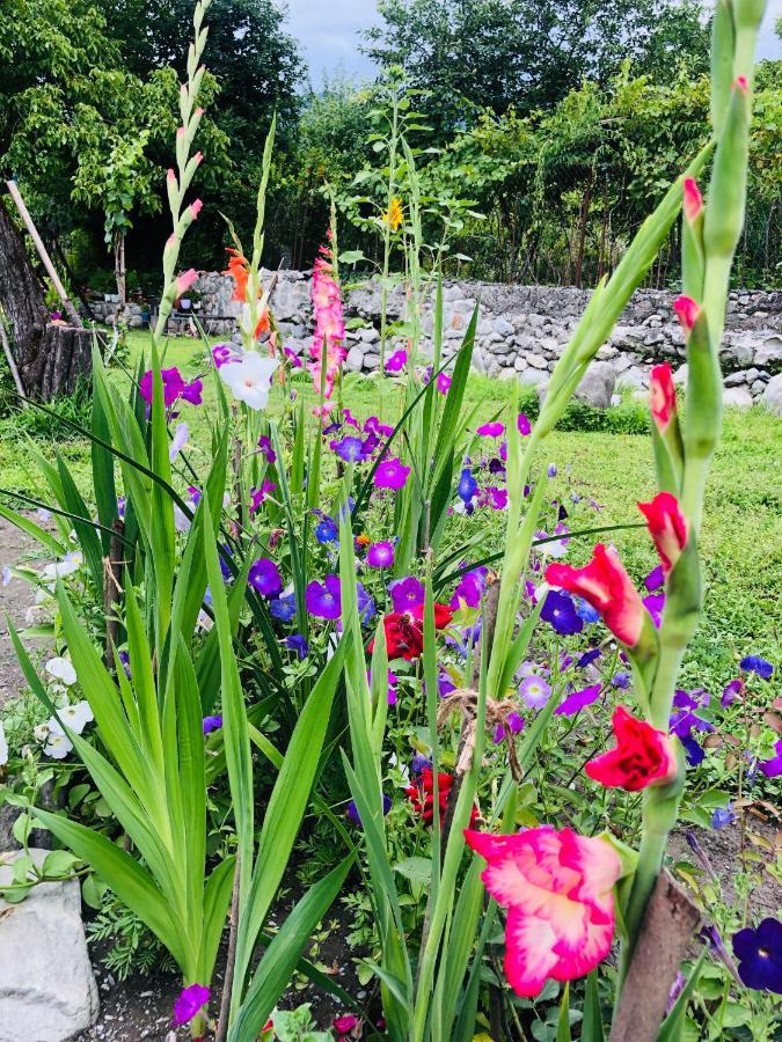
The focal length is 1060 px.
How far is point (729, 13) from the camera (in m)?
0.583
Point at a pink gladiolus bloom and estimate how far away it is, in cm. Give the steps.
Position in the image: (550, 902)
Endpoints: (536, 828), (567, 980)
Apparent span = √((567 − 536)² + (980 − 828)²) = 155 px
Actual span ≈ 8.6 cm
Distance = focal length × actual span ÷ apparent span = 1060 × 8.6 ÷ 155 = 58.8 cm
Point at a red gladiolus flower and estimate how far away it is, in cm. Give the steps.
Position in the image: (605, 592)
Endpoints: (550, 564), (642, 626)
Apparent span = √((642 − 550)² + (626 − 564)²) = 111 px
Actual span ≈ 6.1 cm
Distance = focal length × actual span ÷ apparent span = 1060 × 6.1 ÷ 111 = 58.3 cm
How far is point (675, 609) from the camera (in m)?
0.565
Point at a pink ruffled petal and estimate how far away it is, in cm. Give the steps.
Position in the image: (528, 953)
Endpoints: (527, 916), (531, 997)
Apparent span = √((531 − 527)² + (997 − 916)²) = 81 px
Actual span ≈ 4.5 cm
Distance = focal length × actual span ÷ apparent span = 1060 × 4.5 ÷ 81 = 58.9 cm
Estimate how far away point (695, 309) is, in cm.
56.1
